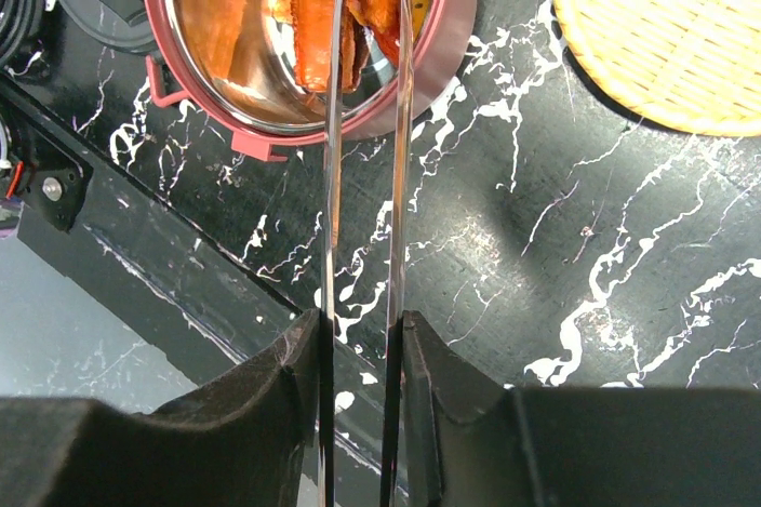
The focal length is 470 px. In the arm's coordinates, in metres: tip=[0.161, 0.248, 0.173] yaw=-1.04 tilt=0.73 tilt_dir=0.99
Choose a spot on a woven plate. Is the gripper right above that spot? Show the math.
Woven plate: pixel (723, 67)
Spot straight below the gripper: (461, 238)
Offset right in the image ≈ 0.124 m
Offset up in the image ≈ 0.092 m
Image right, in the arm's axes = (cos(yaw), sin(yaw)) = (cos(-1.04), sin(-1.04)) = (0.506, -0.862)
Image up, in the arm's axes = (-sin(yaw), cos(yaw)) = (0.862, 0.506)
Move = offset right × image right + offset up × image up = 0.124 × (0.506, -0.862) + 0.092 × (0.862, 0.506) = (0.142, -0.060) m
Target = tip + move = (0.161, 0.248) + (0.142, -0.060) = (0.303, 0.188) m
Length of the move = √(0.142² + (-0.060)²) = 0.154 m
Lined up (within 0.02 m)? 0.154 ≥ 0.02, so no
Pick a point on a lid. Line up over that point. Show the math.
Lid: pixel (112, 21)
Spot straight below the gripper: (461, 238)
Offset right in the image ≈ -0.260 m
Offset up in the image ≈ 0.147 m
Image right, in the arm's axes = (cos(yaw), sin(yaw)) = (cos(-1.04), sin(-1.04)) = (0.506, -0.862)
Image up, in the arm's axes = (-sin(yaw), cos(yaw)) = (0.862, 0.506)
Move = offset right × image right + offset up × image up = -0.260 × (0.506, -0.862) + 0.147 × (0.862, 0.506) = (-0.005, 0.299) m
Target = tip + move = (0.161, 0.248) + (-0.005, 0.299) = (0.156, 0.547) m
Length of the move = √((-0.005)² + 0.299²) = 0.299 m
Lined up already (within 0.02 m)? 0.299 ≥ 0.02, so no
